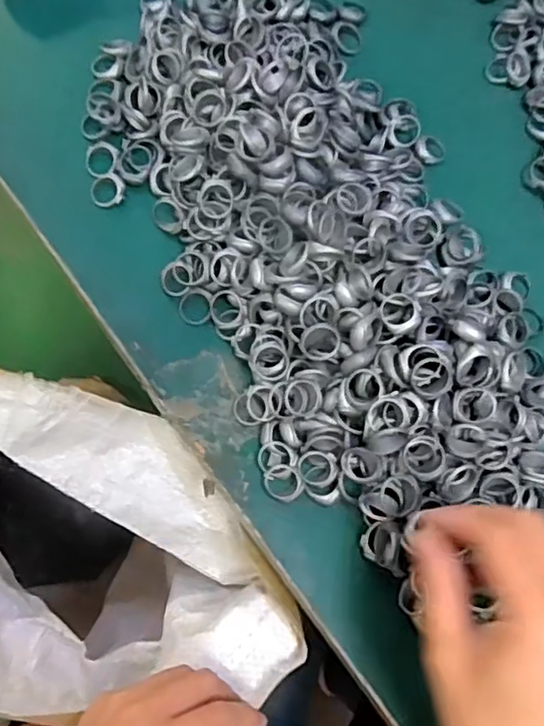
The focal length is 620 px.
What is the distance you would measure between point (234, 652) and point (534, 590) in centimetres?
19.4

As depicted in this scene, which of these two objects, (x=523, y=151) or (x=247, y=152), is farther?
(x=523, y=151)

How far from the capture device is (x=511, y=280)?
0.432 metres

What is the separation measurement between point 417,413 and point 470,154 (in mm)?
227

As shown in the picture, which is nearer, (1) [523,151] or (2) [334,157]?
(2) [334,157]

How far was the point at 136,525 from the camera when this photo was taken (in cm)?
42.3

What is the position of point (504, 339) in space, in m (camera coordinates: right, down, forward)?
(0.140, -0.012, 0.404)

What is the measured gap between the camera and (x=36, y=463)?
1.382ft

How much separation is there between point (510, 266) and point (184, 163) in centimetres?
22.8

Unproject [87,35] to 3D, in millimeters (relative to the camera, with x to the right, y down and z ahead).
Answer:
(-136, -236, 456)

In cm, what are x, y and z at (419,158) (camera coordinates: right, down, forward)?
(9.8, -13.8, 45.3)

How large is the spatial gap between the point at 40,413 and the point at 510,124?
396 mm

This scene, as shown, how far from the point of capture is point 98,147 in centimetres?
42.3

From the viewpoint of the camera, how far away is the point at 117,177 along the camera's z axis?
0.411m

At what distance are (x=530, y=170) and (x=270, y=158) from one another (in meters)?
0.203

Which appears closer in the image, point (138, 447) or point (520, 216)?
point (138, 447)

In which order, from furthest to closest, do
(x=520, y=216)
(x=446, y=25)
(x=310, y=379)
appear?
(x=446, y=25) > (x=520, y=216) > (x=310, y=379)

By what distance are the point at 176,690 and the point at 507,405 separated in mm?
243

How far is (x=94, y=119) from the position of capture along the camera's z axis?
42.3 cm

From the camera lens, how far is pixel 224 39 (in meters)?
0.437

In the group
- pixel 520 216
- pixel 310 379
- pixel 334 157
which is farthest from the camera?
pixel 520 216

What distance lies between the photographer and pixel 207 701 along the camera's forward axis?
0.979ft

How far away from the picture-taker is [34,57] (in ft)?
1.458
